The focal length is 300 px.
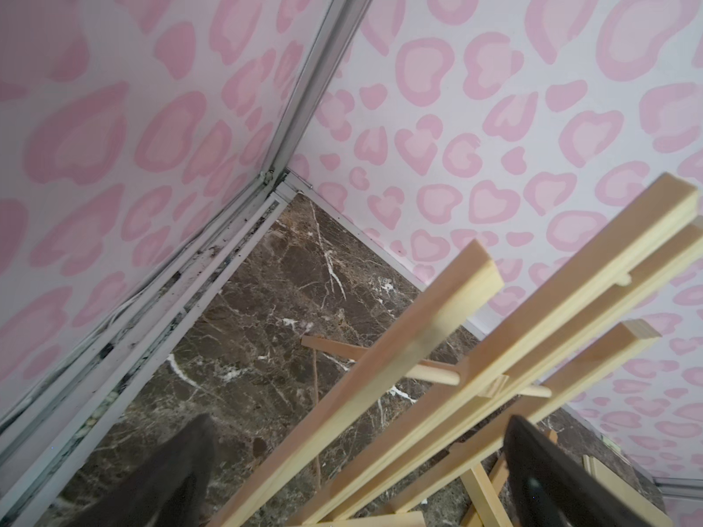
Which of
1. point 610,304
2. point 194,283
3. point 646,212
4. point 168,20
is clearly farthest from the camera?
point 194,283

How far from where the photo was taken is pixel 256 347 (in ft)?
1.192

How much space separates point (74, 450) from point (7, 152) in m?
0.247

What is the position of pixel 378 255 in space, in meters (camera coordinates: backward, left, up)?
(-0.535, -0.048, 0.014)

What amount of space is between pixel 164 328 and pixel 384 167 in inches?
14.14

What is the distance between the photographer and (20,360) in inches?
9.65

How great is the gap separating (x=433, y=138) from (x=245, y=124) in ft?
0.806

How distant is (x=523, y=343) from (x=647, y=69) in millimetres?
350

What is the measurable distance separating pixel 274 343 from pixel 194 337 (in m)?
0.090

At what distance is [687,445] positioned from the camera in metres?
0.631

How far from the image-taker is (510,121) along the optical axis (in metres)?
0.361

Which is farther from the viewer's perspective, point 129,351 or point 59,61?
point 129,351

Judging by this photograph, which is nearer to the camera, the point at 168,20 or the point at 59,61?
the point at 59,61

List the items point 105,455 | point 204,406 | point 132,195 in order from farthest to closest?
point 204,406 → point 105,455 → point 132,195

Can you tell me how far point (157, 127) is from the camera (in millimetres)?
213

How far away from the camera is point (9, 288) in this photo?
18.7 centimetres

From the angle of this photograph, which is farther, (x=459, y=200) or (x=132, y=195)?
(x=459, y=200)

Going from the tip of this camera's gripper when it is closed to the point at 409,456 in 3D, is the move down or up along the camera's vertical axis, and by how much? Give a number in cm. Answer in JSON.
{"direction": "down", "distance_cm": 7.3}

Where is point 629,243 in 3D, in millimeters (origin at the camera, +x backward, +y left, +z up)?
(-100, -97, 6)

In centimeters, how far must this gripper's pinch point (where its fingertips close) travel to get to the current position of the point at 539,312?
8.6

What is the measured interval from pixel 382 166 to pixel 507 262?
0.261 m

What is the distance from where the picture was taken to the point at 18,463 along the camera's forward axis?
0.858 feet

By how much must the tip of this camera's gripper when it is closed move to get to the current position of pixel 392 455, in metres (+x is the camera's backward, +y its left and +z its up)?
(-0.088, -0.023, -0.061)

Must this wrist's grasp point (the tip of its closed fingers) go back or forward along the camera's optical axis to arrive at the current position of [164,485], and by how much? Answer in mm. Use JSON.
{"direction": "back", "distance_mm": 24}

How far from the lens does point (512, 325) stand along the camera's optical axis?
0.130 meters

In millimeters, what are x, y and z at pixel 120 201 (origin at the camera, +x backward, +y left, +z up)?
(-230, 177, 45)

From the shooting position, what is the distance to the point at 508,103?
13.78 inches
